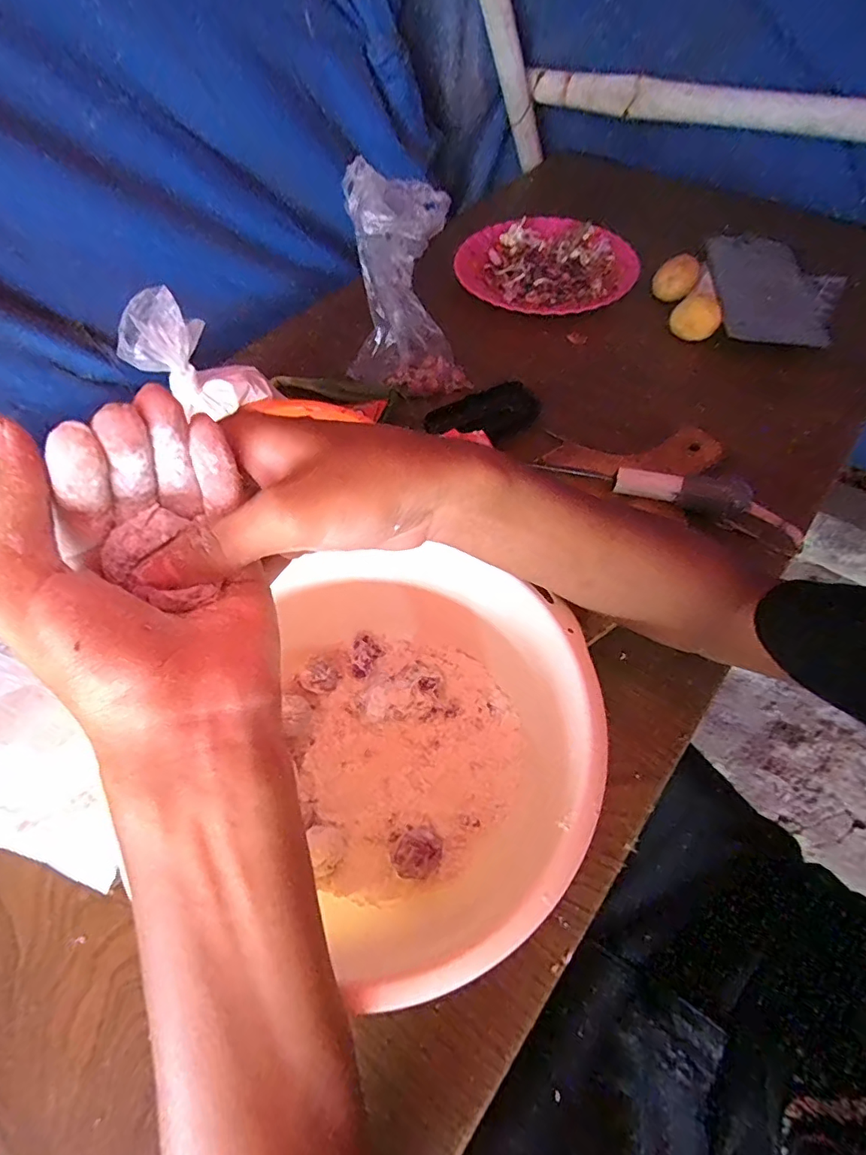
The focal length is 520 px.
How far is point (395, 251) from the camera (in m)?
0.434
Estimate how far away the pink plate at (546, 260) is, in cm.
64.4
